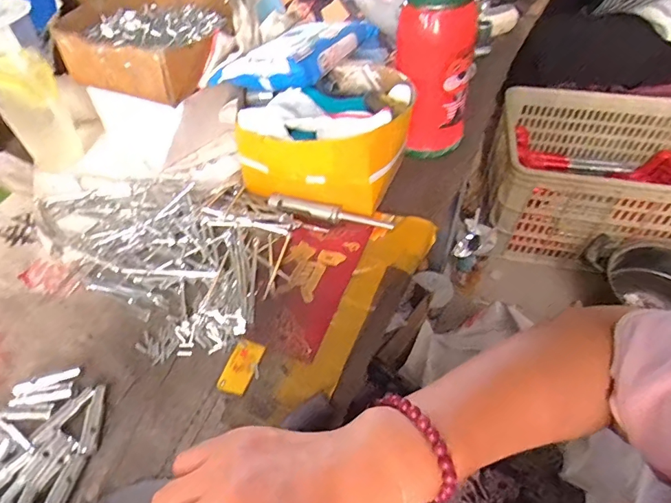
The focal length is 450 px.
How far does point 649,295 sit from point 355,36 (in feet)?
3.15

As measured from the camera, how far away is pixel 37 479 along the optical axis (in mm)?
302

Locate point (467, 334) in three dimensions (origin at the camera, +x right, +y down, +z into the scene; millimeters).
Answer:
(265, 170, 926)

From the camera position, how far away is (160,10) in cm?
56.5

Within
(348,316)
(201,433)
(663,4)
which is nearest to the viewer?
(201,433)

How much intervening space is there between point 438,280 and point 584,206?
42.5cm

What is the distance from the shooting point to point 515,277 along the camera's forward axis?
1.13 metres

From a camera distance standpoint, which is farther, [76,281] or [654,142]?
[654,142]

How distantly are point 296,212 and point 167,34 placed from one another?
29.0cm

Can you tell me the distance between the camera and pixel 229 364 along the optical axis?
1.199 feet

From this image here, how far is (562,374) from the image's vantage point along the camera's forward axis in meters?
0.32

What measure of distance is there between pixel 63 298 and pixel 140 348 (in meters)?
0.11

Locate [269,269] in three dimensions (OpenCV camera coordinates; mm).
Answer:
(-64, 17, 424)

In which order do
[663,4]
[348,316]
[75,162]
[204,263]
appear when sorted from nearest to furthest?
[348,316]
[204,263]
[75,162]
[663,4]

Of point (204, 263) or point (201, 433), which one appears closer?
point (201, 433)

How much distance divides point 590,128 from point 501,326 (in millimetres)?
697

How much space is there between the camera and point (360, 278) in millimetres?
418

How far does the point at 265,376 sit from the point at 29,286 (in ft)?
0.87

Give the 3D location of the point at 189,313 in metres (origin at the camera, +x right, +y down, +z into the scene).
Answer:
(-0.132, 0.056, 0.396)

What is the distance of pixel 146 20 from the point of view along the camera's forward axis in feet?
1.79

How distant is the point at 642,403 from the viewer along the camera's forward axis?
10.79 inches

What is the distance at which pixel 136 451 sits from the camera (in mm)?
319

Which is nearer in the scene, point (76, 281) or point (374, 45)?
point (76, 281)
